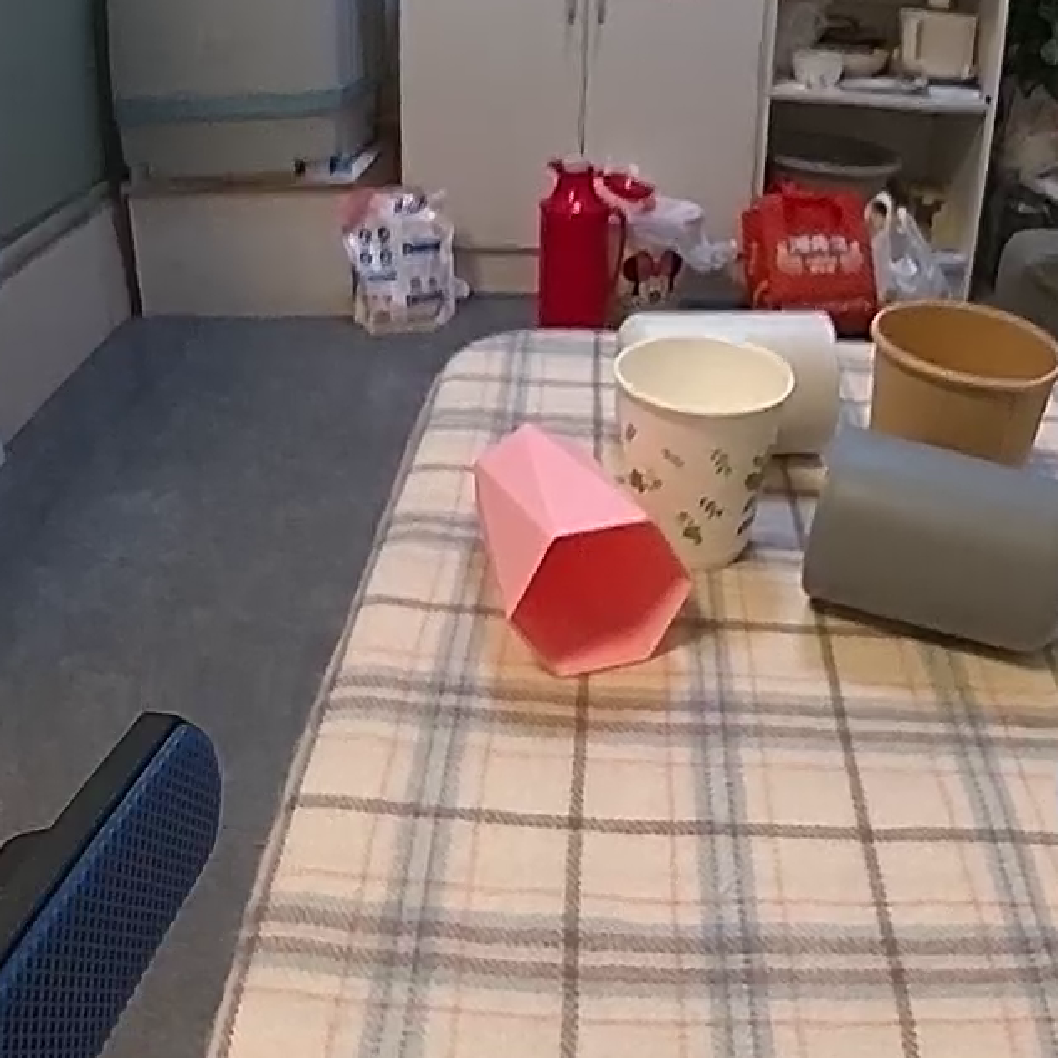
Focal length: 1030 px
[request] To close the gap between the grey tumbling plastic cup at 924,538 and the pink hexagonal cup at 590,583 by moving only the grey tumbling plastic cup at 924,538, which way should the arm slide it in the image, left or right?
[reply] left
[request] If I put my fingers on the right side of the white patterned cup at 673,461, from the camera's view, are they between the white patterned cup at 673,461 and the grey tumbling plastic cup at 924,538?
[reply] yes
